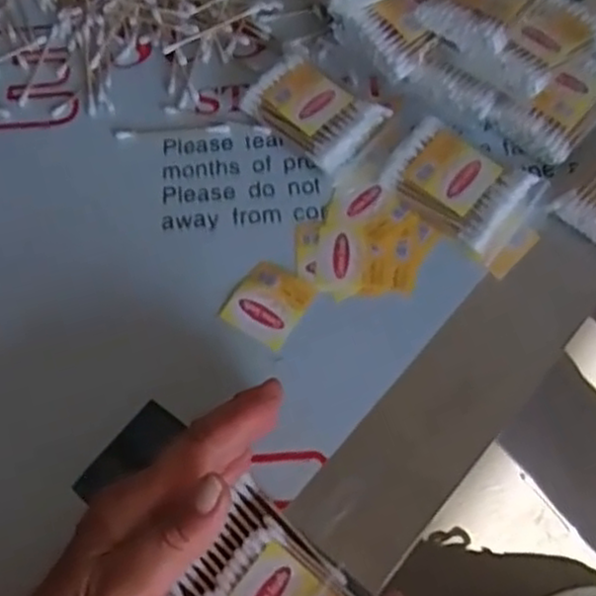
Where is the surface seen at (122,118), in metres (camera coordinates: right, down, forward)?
(-0.114, -0.117, 0.465)

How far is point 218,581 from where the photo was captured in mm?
344

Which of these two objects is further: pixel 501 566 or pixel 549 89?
pixel 501 566

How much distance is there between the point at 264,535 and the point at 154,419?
8.6cm

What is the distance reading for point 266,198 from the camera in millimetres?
441

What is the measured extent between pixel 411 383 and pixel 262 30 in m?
0.27

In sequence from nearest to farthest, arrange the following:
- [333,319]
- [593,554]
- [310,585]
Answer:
[310,585], [333,319], [593,554]

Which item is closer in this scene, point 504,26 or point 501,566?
point 504,26

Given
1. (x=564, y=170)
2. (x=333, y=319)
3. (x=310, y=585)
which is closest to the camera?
(x=310, y=585)

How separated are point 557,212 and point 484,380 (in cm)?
10.8

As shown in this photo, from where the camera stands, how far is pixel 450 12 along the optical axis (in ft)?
1.42

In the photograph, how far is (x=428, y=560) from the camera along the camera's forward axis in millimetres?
790

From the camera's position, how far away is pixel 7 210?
1.559 feet

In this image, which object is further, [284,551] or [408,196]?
[408,196]

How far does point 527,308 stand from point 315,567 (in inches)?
7.19

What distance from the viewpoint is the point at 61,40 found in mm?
494

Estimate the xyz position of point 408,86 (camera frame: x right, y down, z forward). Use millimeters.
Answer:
(70, -133, 458)

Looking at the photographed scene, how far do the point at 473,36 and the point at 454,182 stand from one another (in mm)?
89

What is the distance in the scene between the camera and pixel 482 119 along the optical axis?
447 millimetres

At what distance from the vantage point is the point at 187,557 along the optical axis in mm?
285

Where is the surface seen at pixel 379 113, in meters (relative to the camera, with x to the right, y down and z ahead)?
(0.050, -0.114, 0.447)

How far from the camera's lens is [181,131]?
46.1 cm

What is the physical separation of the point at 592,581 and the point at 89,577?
25.42 inches
